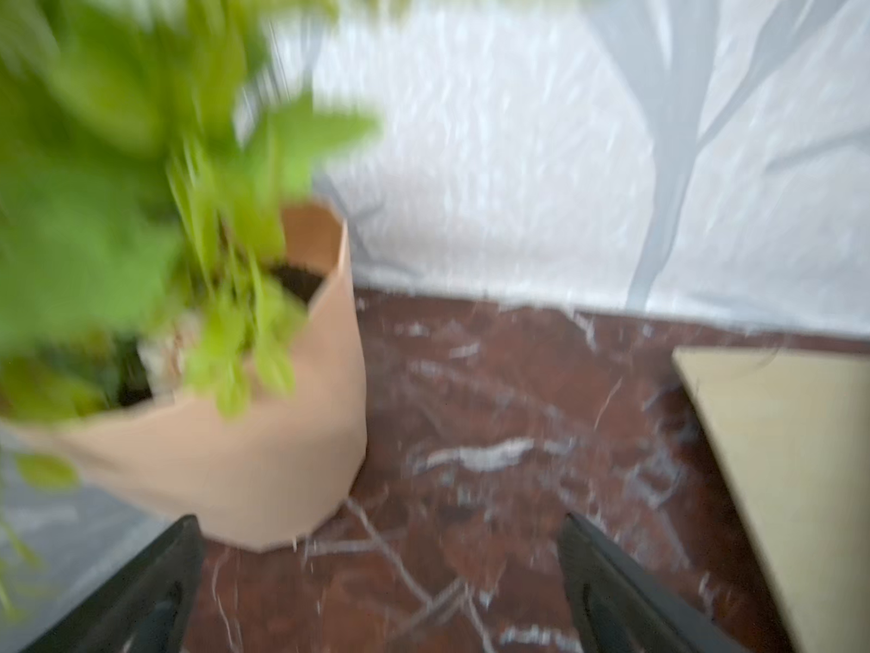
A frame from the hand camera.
The straight-line distance between the gripper tips and the flower pot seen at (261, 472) is 11.6 centimeters.
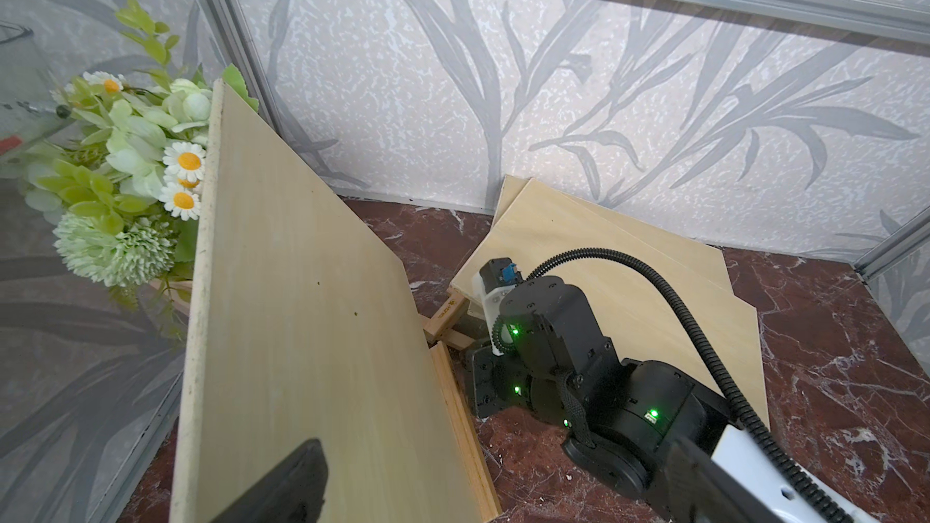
The straight-line distance between the gripper tips and the wooden strip seen at (475, 464) is 33.1 centimeters.
